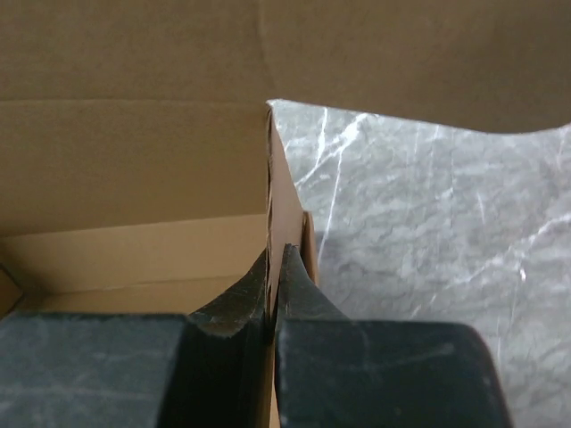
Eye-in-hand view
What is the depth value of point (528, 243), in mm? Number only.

275

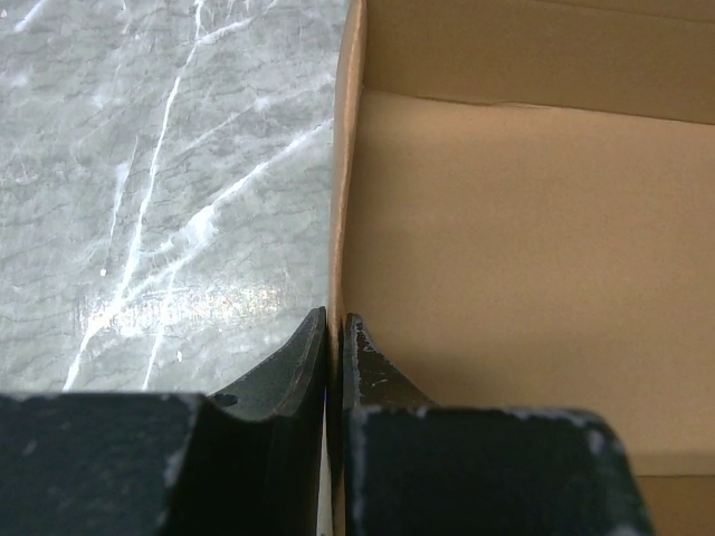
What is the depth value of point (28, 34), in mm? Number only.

206

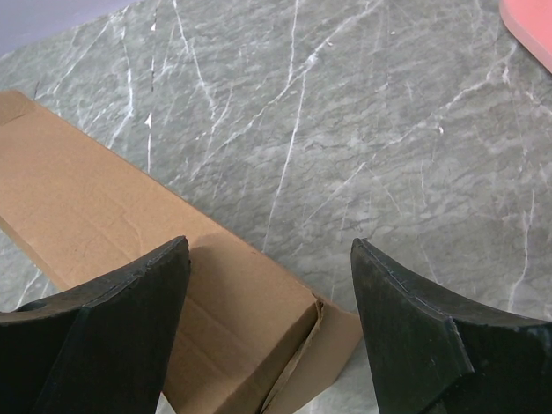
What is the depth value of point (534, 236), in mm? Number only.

285

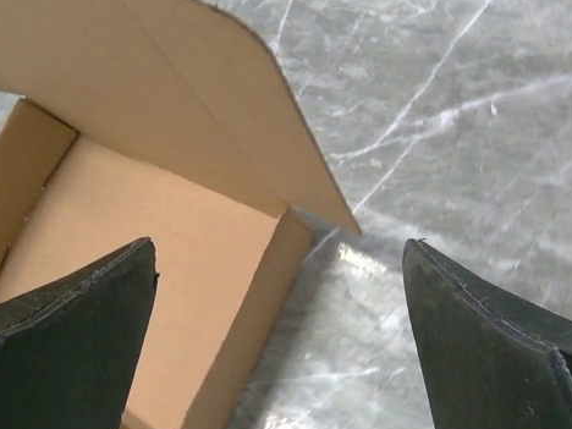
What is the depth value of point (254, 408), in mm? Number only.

319

